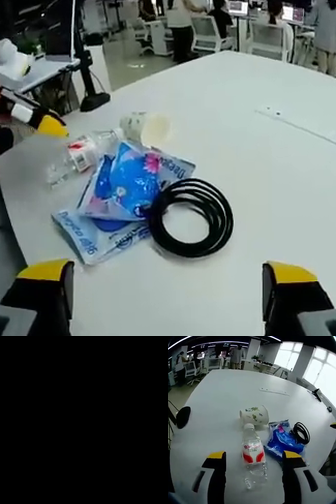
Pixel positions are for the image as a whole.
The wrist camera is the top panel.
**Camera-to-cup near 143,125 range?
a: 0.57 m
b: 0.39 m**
b

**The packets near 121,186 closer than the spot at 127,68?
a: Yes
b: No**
a

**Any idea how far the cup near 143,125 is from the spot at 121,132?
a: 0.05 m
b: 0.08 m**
a

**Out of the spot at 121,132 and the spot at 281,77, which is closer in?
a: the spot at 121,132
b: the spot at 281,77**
a

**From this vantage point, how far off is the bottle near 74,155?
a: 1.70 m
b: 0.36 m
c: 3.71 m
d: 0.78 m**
b

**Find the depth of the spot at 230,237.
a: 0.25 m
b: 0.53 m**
a

